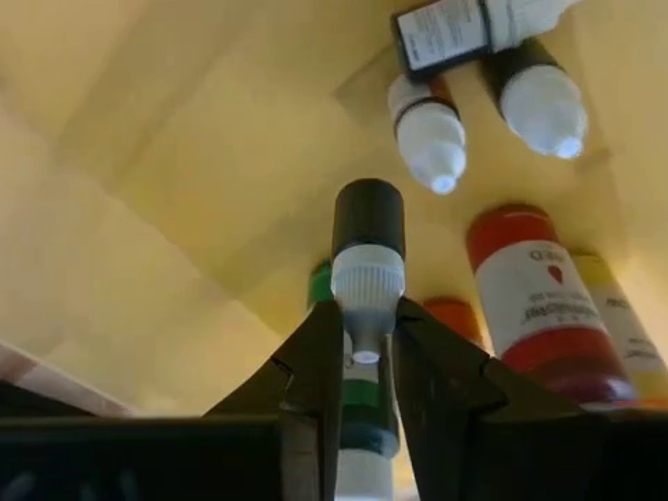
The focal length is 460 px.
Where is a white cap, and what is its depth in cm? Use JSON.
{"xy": [543, 109], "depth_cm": 10.7}
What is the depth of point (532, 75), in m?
0.11
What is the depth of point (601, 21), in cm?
12.9
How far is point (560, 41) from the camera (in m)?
0.13
